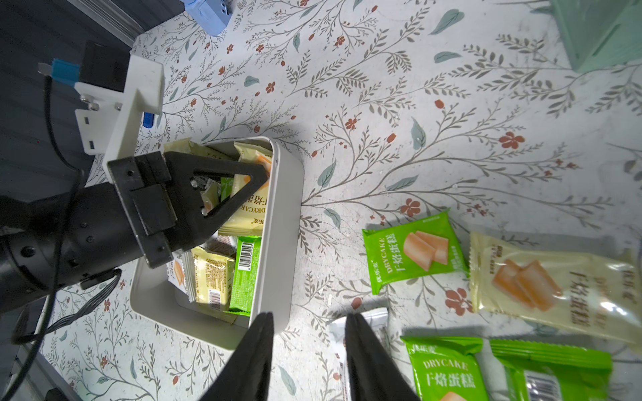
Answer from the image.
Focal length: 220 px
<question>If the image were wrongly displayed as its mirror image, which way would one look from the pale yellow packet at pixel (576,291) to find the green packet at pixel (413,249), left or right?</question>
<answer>Right.</answer>
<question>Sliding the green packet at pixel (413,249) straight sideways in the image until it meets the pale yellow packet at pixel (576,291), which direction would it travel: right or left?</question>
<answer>Right.</answer>
